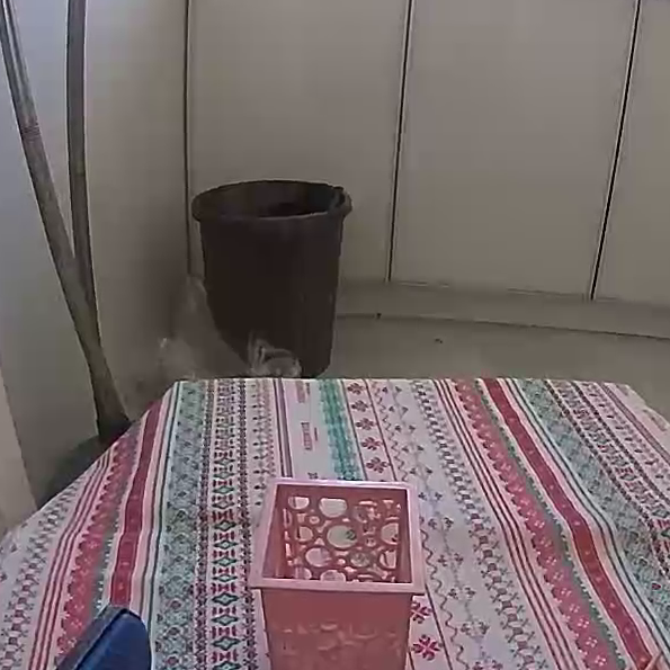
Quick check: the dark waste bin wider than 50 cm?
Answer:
No
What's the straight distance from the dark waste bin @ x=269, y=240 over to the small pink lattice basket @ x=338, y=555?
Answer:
Straight line: 72.5 cm.
